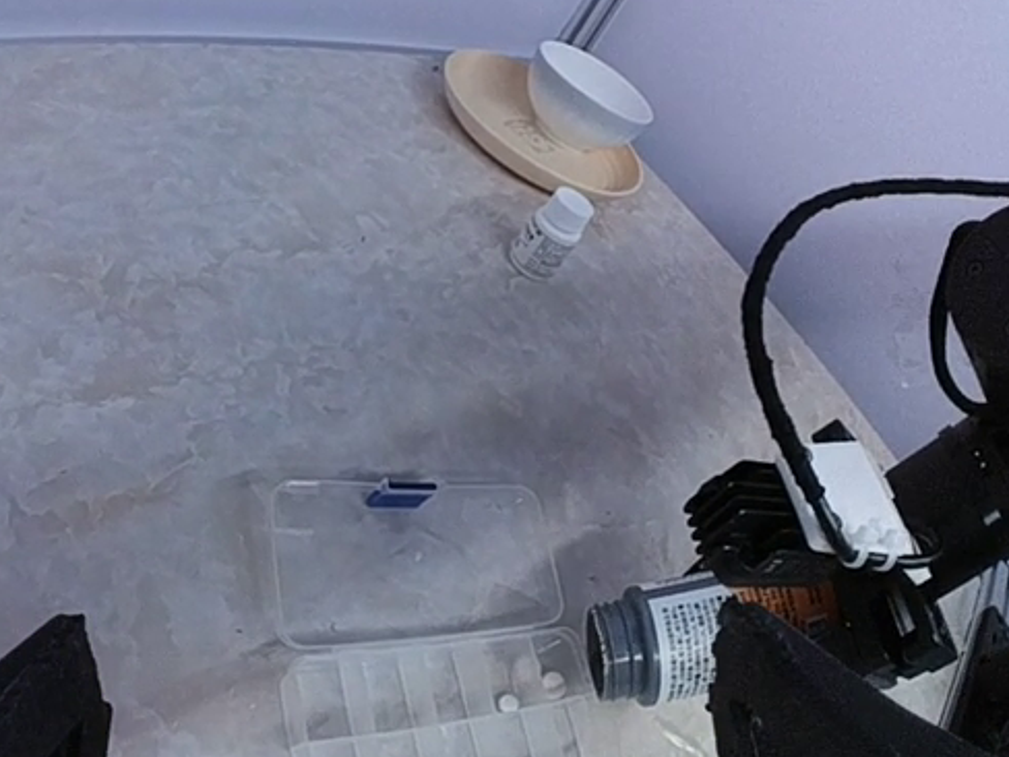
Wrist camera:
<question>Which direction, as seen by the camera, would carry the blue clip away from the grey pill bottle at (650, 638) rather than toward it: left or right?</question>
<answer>left</answer>
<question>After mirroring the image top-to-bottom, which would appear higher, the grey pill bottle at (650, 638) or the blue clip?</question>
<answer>the grey pill bottle</answer>
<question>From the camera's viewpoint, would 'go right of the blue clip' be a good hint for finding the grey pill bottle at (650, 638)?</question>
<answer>yes</answer>
